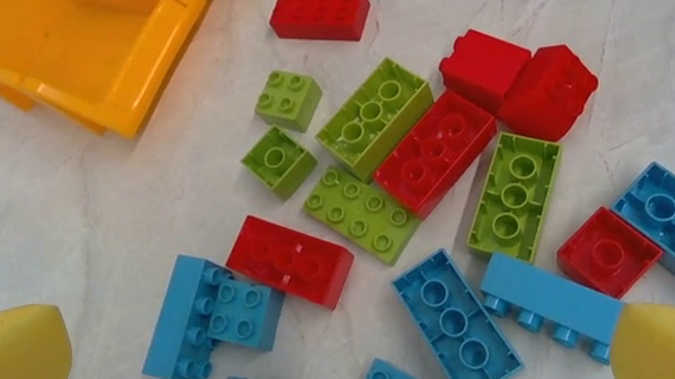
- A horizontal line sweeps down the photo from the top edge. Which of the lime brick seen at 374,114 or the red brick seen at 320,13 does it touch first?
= the red brick
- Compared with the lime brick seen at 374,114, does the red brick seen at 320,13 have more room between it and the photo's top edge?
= no
